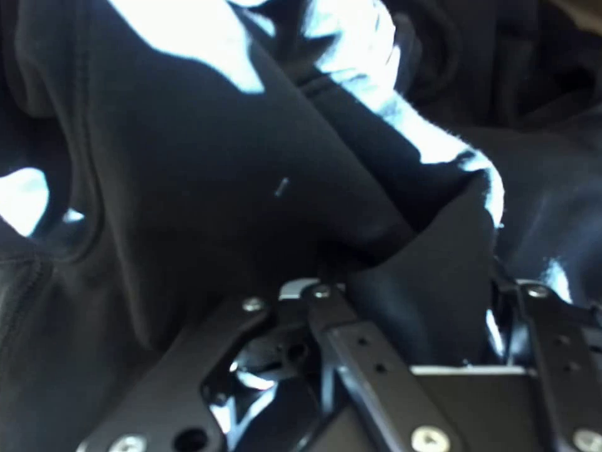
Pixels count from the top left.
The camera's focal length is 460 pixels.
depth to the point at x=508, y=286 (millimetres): 132
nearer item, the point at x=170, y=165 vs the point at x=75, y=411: point at x=170, y=165
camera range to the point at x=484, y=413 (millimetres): 85
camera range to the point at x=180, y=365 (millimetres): 97
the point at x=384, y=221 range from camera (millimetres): 137
